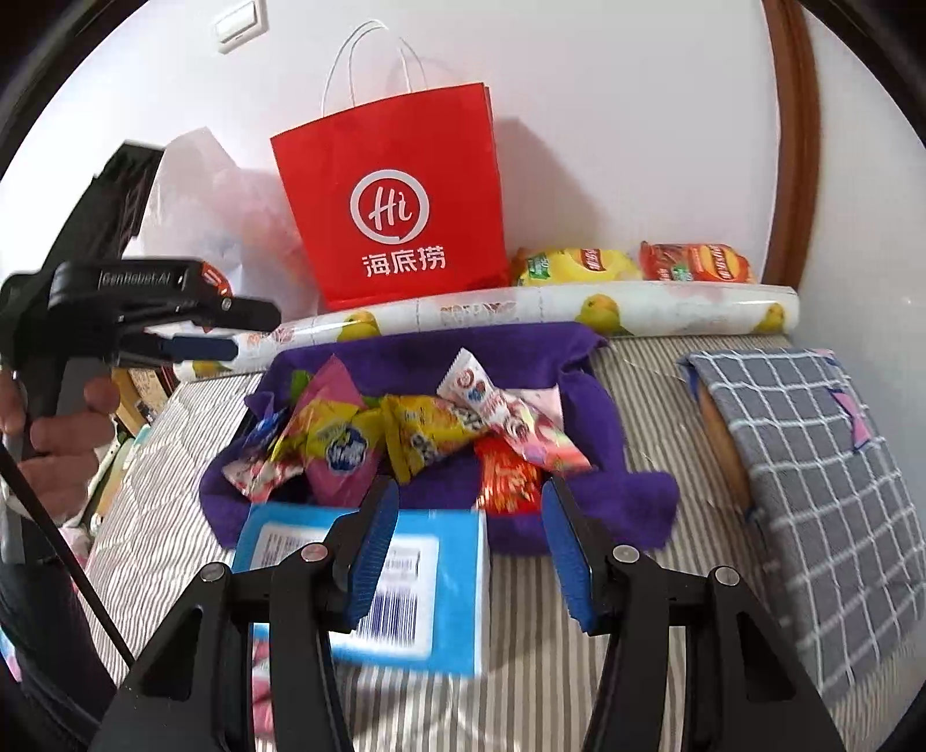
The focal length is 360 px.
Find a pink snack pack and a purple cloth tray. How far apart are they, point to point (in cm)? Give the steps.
Pink snack pack: at (532, 432), depth ≈ 23.1 cm
Purple cloth tray: at (522, 356), depth ≈ 33.4 cm
Difference across the image ≈ 6.1 cm
Depth difference = 33.4 − 23.1 = 10.3 cm
Straight-line distance = √(difference across the image² + depth difference²) = √(6.1² + 10.3²) = 12.0 cm
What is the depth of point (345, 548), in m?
0.08
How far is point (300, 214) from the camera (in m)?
0.32
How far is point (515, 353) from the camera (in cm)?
33.7
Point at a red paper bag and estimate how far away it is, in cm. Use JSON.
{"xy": [393, 189], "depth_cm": 30.6}
